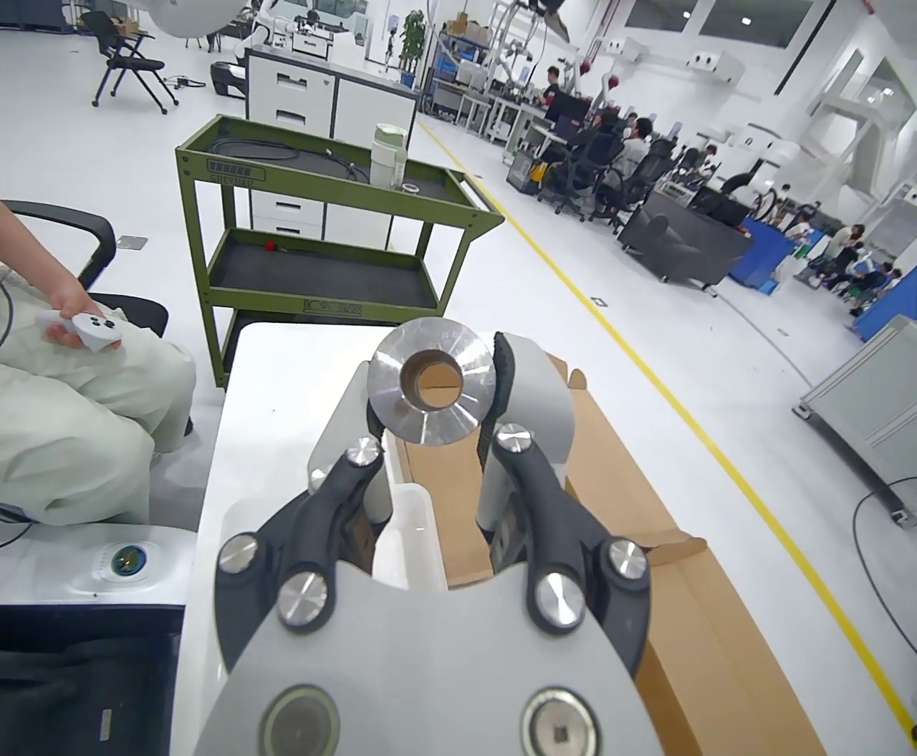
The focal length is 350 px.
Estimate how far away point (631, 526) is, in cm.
49.3
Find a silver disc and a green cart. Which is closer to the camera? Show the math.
Silver disc: pixel (418, 345), depth ≈ 10.8 cm
Green cart: pixel (269, 276), depth ≈ 99.0 cm
Depths: 10.8 < 99.0
Closer: silver disc
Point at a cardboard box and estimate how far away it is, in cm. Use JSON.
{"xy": [714, 691], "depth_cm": 36.0}
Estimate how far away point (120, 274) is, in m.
1.336
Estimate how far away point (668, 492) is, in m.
1.376
